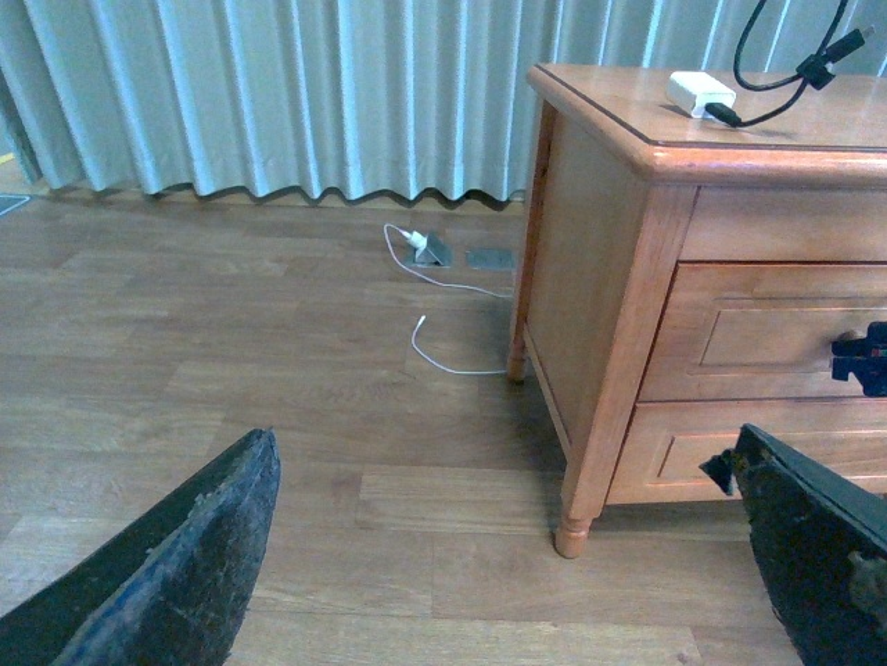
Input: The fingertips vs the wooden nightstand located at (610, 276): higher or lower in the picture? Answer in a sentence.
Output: The fingertips are lower in the picture.
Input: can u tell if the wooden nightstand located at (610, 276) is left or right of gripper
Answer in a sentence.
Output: The wooden nightstand located at (610, 276) is positioned to the gripper's right.
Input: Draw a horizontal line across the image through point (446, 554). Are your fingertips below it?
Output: No.
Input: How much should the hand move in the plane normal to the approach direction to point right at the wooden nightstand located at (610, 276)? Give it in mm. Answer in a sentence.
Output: The gripper should go 139 millimeters to the right and 124 millimeters down.
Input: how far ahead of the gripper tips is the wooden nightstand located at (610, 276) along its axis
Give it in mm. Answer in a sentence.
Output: The wooden nightstand located at (610, 276) lies ahead of the gripper tips, along the gripper axis, by 371 millimeters.
